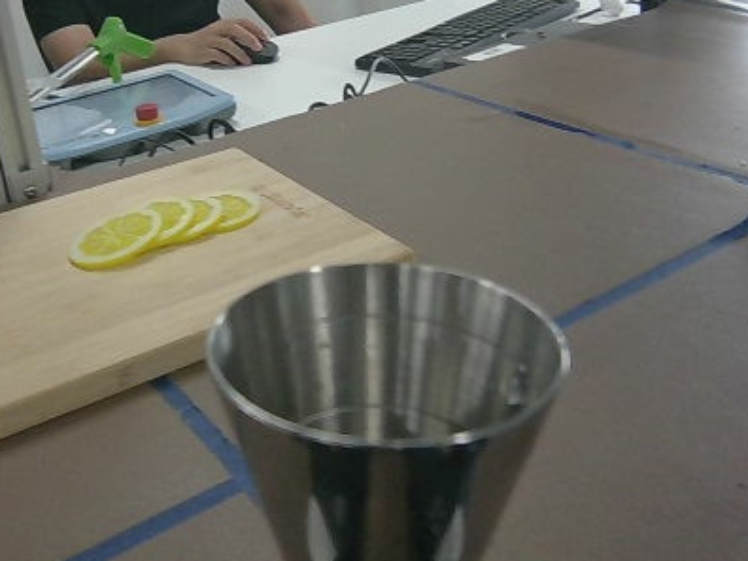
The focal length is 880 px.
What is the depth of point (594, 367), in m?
0.410
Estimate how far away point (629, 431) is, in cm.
36.6
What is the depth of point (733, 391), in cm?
38.2
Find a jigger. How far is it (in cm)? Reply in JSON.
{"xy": [390, 391], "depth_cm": 14.8}
